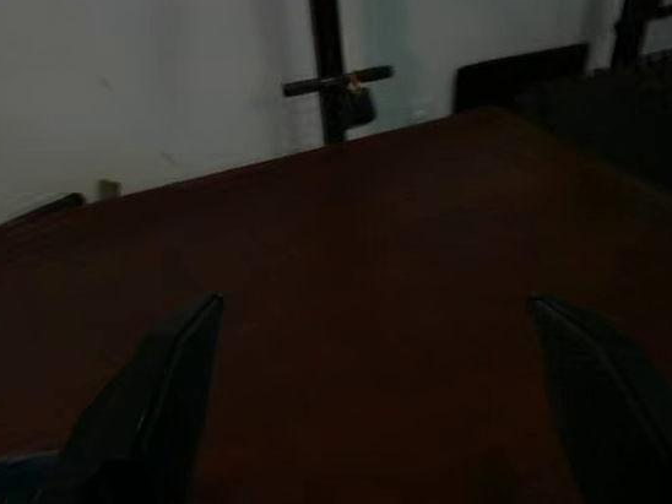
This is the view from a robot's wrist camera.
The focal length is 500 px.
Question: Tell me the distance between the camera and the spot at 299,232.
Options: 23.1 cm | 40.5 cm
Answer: 40.5 cm

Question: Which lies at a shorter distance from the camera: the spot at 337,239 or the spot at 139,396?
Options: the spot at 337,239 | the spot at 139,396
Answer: the spot at 139,396

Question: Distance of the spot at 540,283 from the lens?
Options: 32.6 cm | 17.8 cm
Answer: 32.6 cm

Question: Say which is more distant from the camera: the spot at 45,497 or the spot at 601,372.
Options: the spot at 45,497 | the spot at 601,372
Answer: the spot at 601,372

